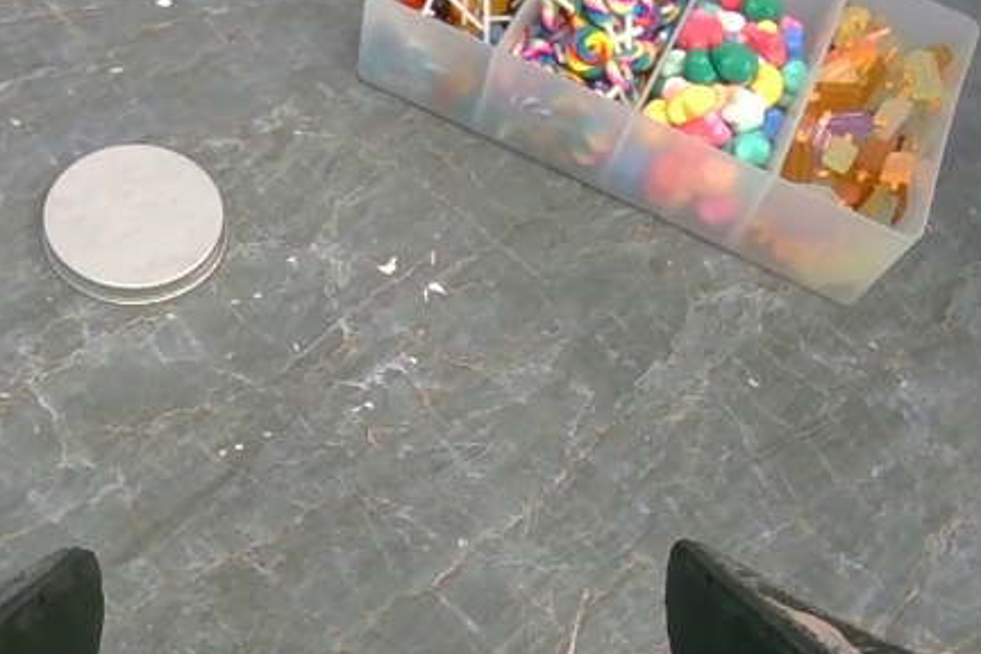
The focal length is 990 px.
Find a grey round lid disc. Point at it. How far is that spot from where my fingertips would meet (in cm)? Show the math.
Where the fingertips would meet: pixel (379, 568), depth: about 14.9 cm
Grey round lid disc: pixel (132, 205), depth: about 45.7 cm
Ahead = object depth - fingertip depth = 45.7 - 14.9 = 30.8 cm
Right of the fingertips: about -11.9 cm
Down from the fingertips: about -13.0 cm
Total distance = sqrt(ahead^2 + right^2 + down^2) = sqrt(30.8^2 + (-11.9)^2 + (-13.0)^2) = 35.5 cm
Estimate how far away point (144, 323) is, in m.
0.443
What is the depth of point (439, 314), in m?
0.465
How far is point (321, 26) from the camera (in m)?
0.534
